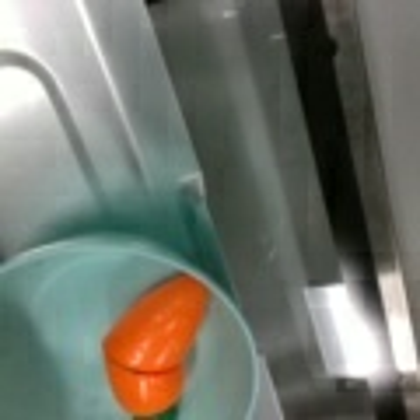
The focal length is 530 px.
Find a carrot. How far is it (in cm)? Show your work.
Position in the image: (155, 344)
Edge pixels: (113, 329), (186, 352)
Size in pixels = √((186 − 113)² + (352 − 329)²) = 77 px
Real size ≈ 3.4 cm
Depth = focal length × real size ÷ size in pixels = 530 × 3.4 ÷ 77 = 23.4 cm
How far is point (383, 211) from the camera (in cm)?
25.8
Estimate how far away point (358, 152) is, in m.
0.25
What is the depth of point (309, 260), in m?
0.30
